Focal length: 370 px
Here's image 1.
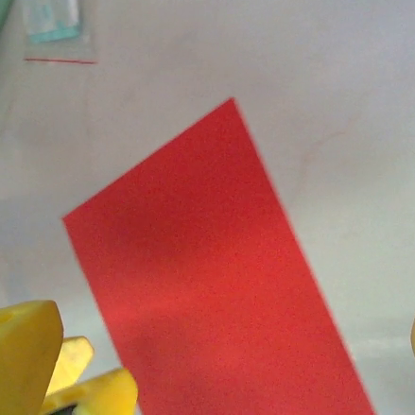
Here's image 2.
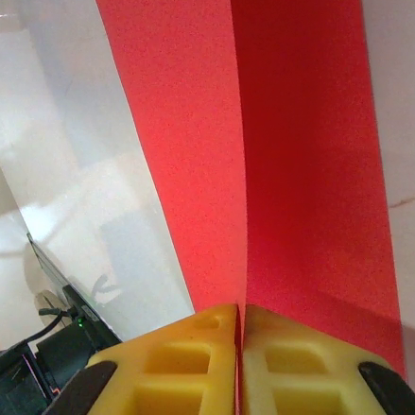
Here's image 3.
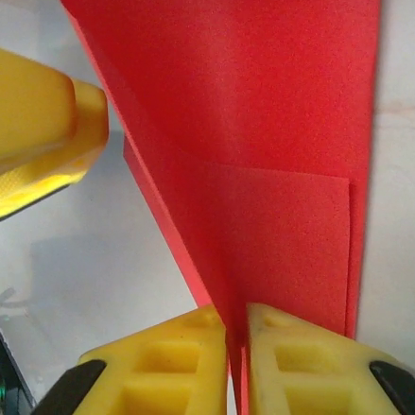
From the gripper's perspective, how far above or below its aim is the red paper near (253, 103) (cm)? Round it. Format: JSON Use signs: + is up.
{"up_cm": 5}
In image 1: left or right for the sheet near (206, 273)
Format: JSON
{"estimate": "left"}
